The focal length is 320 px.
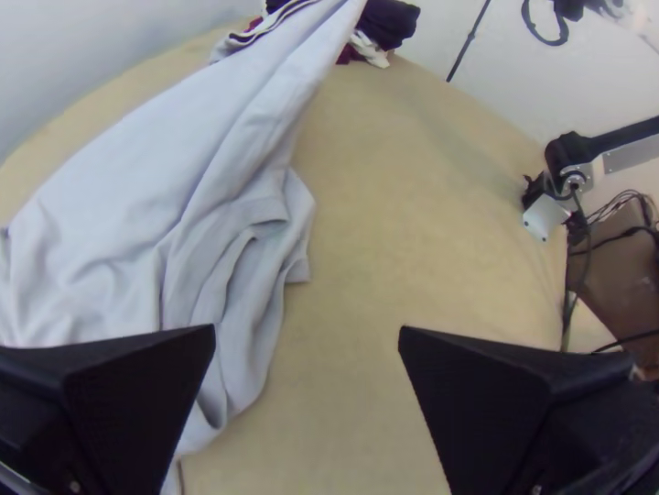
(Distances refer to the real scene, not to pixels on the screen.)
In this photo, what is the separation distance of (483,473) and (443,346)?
1.48 inches

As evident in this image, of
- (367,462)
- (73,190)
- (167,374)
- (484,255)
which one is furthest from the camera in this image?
(484,255)

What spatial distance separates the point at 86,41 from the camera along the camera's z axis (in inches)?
13.81

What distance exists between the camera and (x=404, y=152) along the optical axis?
1.327 ft

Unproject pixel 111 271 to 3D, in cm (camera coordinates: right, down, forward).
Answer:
(-19.4, 2.1, 23.3)

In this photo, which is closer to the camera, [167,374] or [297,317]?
[167,374]

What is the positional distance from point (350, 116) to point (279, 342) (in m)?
0.32

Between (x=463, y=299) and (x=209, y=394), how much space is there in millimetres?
259

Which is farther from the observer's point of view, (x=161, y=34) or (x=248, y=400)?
(x=161, y=34)

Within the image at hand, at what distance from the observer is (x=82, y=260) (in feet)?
0.75

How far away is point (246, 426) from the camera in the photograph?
0.20 meters

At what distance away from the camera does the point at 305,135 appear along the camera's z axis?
0.38 metres

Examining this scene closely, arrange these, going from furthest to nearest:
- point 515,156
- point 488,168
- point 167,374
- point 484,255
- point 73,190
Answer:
1. point 515,156
2. point 488,168
3. point 484,255
4. point 73,190
5. point 167,374

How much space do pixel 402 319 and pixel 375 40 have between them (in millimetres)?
499

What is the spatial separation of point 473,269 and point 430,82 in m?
0.42

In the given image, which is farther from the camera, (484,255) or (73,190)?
(484,255)

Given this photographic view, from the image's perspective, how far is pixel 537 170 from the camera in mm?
500

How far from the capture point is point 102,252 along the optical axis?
9.36 inches

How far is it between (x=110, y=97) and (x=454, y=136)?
1.778 feet

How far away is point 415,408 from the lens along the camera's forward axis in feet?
0.79

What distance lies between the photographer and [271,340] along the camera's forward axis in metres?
0.24

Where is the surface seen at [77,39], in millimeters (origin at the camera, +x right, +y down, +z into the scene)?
(-436, -378, 330)

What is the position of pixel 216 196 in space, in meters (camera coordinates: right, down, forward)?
(-0.097, -0.044, 0.257)
